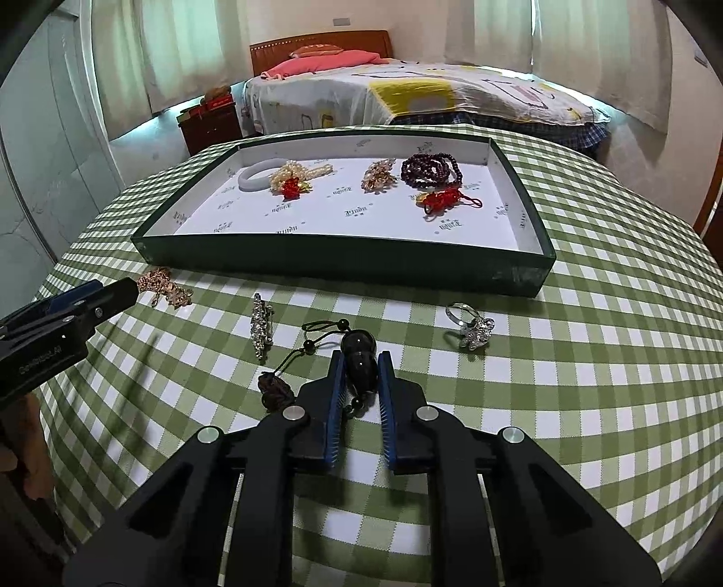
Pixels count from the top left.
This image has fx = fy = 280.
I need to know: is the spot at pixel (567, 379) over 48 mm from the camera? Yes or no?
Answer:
yes
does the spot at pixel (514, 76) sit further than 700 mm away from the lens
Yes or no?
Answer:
yes
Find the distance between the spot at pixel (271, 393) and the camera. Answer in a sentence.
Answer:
The spot at pixel (271, 393) appears at a camera distance of 117 mm.
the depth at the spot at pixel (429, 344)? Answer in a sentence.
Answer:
Measured from the camera, the spot at pixel (429, 344) is 141 mm away.
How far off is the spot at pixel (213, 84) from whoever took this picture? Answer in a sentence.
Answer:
In camera coordinates, the spot at pixel (213, 84) has a depth of 1557 mm.
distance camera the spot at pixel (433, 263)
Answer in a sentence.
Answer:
Measured from the camera, the spot at pixel (433, 263) is 148 mm away.
